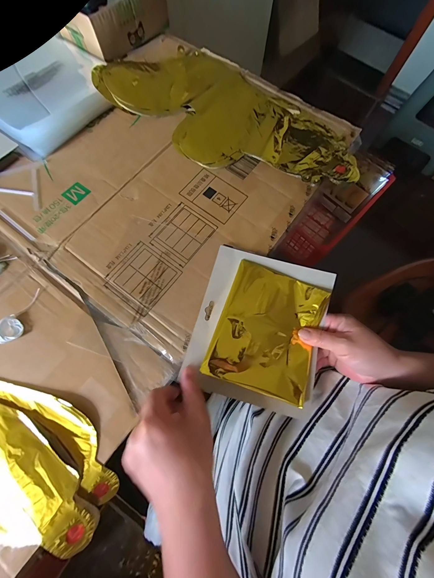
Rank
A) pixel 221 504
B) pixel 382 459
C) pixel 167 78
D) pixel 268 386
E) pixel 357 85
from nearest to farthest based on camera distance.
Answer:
pixel 382 459 < pixel 268 386 < pixel 221 504 < pixel 167 78 < pixel 357 85

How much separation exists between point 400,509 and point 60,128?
634 mm

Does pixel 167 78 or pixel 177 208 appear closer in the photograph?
pixel 177 208

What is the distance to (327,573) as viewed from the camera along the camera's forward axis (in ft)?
0.55

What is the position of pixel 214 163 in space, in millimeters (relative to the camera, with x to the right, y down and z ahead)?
(-5, -210, 404)

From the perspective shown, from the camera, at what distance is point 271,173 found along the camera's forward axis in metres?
0.40

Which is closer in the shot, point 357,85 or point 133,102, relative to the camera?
point 133,102

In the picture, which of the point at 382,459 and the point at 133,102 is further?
the point at 133,102

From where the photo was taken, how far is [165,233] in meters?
0.36

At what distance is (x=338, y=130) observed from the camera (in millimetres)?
445

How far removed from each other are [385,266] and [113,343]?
73.48 inches

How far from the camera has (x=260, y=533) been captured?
0.889 feet

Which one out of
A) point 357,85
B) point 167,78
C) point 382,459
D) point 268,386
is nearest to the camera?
point 382,459

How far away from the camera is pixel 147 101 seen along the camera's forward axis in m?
0.43

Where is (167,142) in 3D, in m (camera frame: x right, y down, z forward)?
(-0.085, -0.252, 0.414)

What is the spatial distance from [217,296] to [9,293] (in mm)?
283

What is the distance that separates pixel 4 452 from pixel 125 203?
0.35m

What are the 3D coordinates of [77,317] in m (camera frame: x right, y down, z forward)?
(-0.185, 0.037, 0.320)

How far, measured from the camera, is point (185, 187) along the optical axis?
39.0 cm

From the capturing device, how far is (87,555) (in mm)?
640

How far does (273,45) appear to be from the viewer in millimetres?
1096

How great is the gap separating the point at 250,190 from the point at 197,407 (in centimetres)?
32.2

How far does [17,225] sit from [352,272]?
1.63 metres
